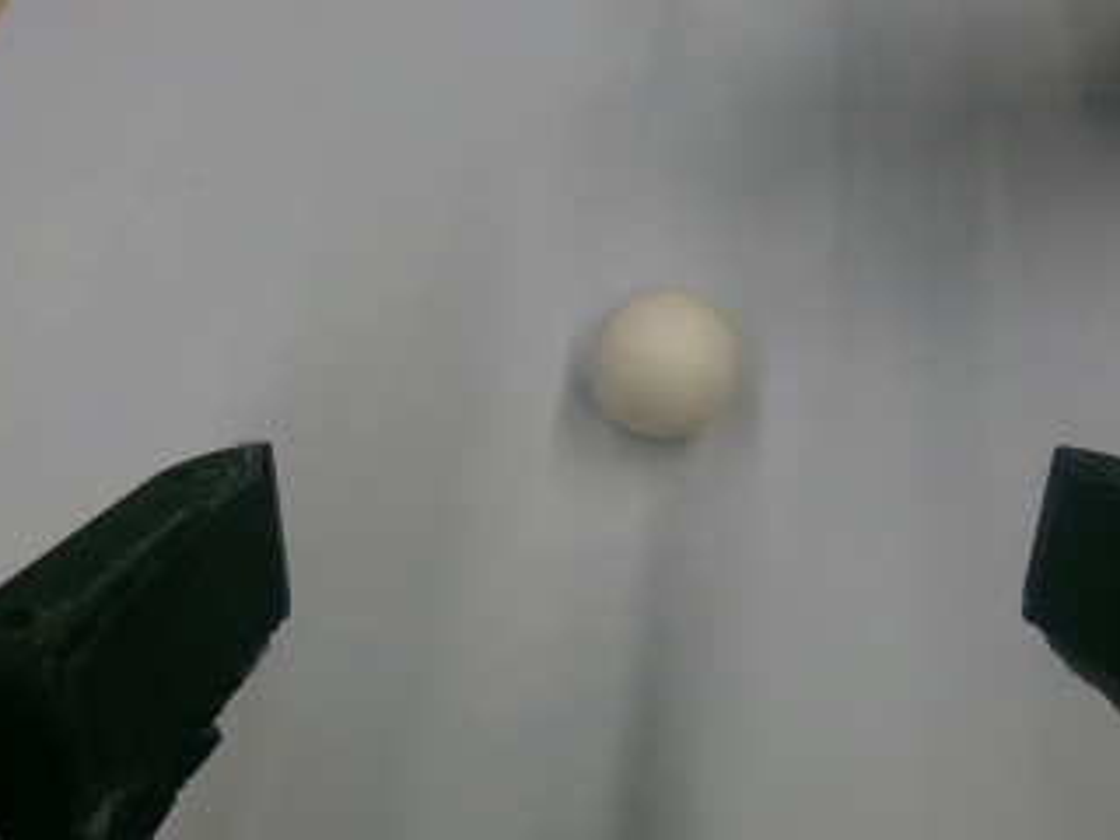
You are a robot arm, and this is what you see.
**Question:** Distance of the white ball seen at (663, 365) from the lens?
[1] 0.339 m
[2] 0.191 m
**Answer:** 2

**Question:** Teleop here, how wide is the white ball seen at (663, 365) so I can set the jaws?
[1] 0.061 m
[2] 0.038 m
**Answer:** 2

